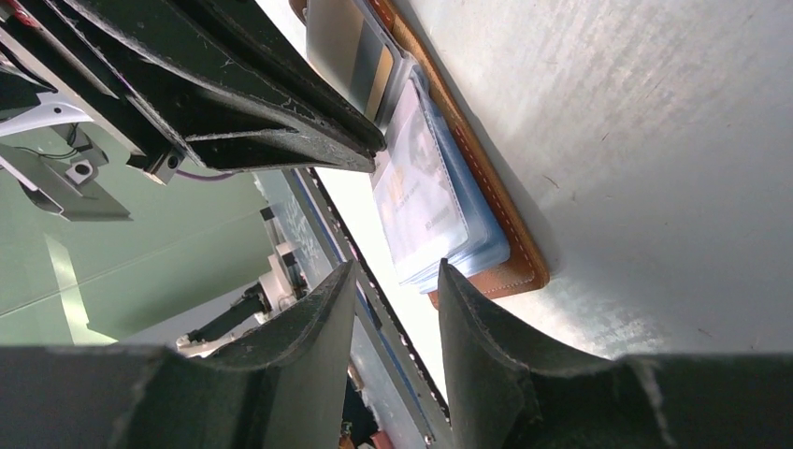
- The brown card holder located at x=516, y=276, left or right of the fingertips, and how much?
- Right by 4.1 cm
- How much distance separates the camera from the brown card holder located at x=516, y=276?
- About 13.5 cm
